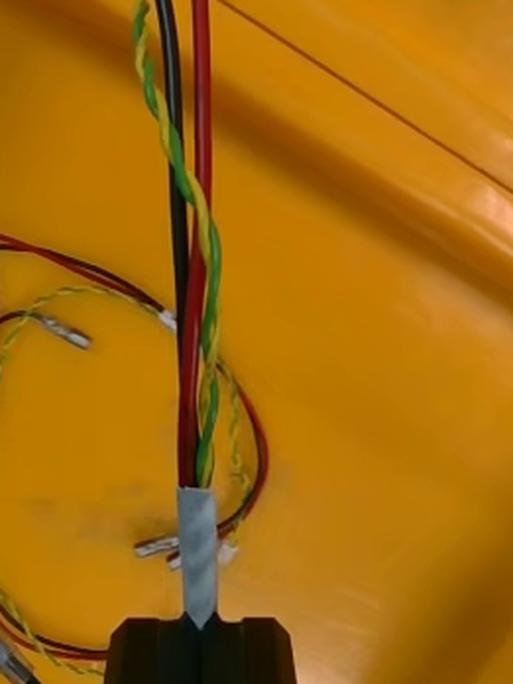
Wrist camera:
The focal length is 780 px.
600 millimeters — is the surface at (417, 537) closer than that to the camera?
yes

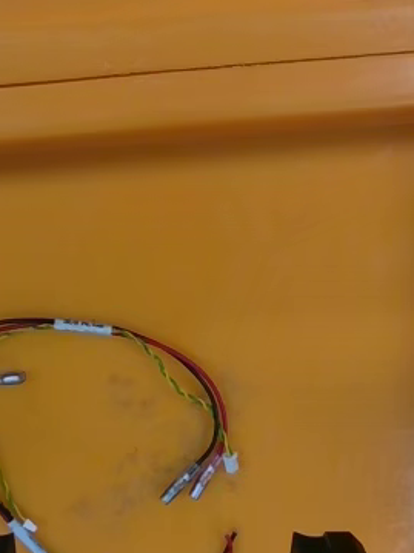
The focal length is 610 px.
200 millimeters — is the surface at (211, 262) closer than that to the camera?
no

